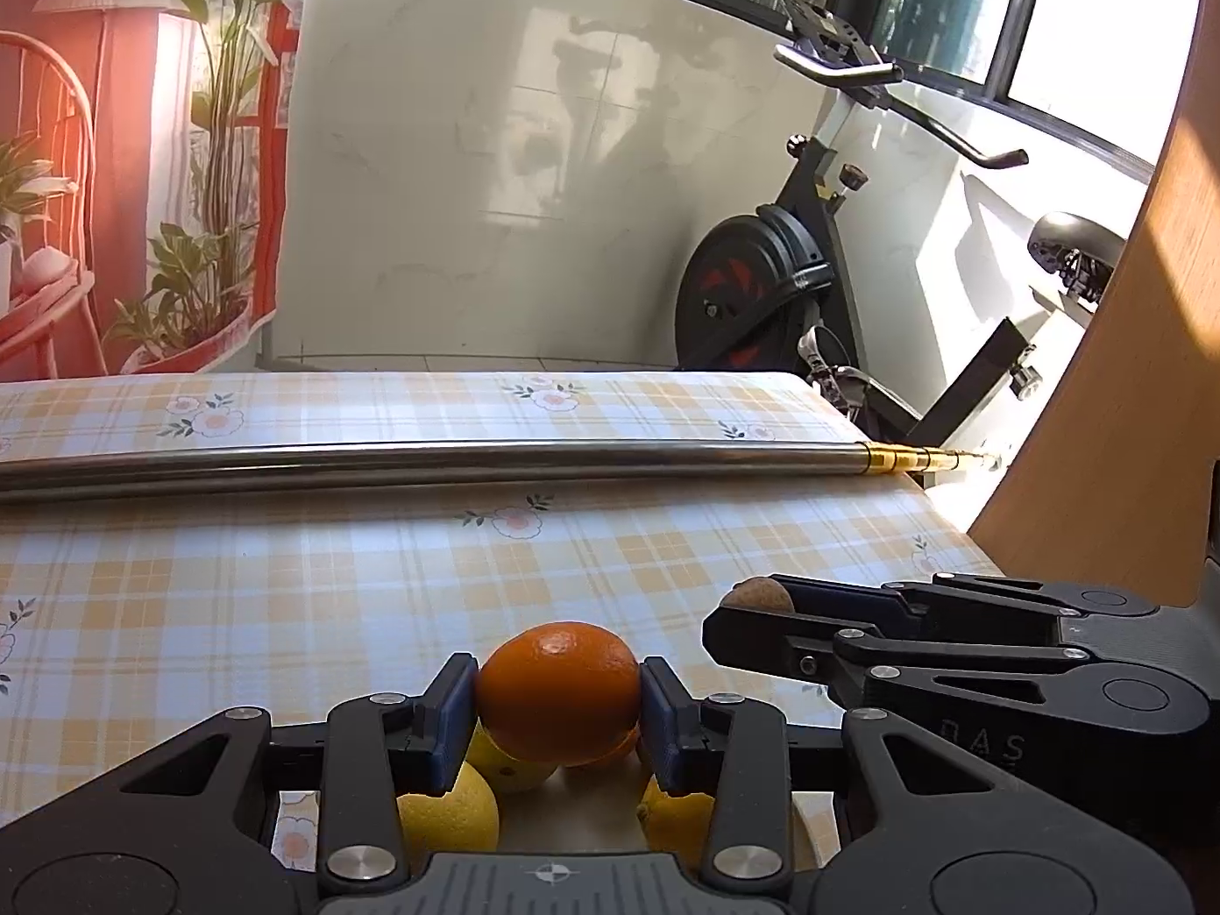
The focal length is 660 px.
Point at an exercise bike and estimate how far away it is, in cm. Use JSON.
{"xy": [763, 292], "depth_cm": 123.8}
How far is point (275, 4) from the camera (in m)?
0.749
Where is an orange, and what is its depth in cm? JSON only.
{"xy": [558, 691], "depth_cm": 13.6}
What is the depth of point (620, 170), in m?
1.377
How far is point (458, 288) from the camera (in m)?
1.458
